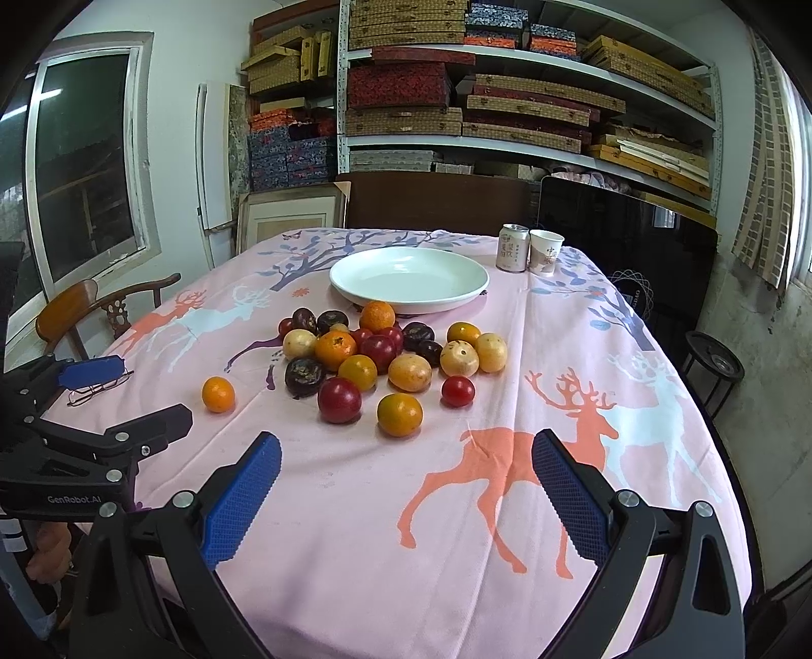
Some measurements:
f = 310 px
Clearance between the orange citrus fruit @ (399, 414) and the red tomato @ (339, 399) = 19 mm
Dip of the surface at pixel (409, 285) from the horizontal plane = 1°
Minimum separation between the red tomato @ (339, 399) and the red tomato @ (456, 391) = 77 mm
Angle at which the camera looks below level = 30°
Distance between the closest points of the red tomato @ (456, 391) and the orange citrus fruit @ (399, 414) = 38 mm
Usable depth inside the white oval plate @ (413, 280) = 29 mm
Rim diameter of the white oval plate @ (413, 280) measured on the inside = 243 mm
